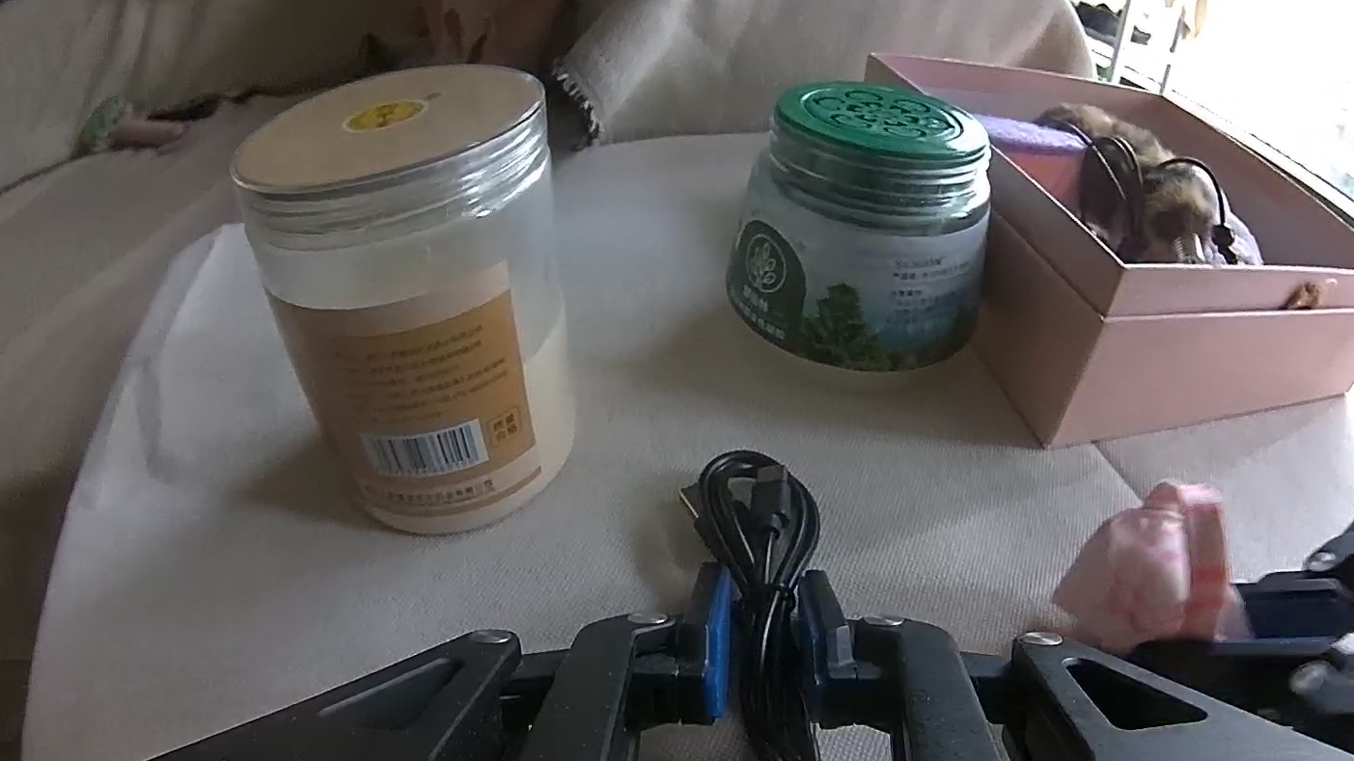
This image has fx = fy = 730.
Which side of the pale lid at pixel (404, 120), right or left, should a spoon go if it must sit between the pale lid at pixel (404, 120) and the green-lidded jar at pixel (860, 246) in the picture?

right

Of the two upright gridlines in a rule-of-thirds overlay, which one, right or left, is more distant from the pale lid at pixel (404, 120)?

right

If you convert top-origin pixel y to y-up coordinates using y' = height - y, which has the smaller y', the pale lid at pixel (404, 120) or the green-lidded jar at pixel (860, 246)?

the green-lidded jar

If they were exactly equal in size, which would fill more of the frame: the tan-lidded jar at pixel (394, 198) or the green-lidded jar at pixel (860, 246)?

the tan-lidded jar

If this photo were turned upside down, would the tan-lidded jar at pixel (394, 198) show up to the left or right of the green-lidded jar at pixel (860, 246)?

right

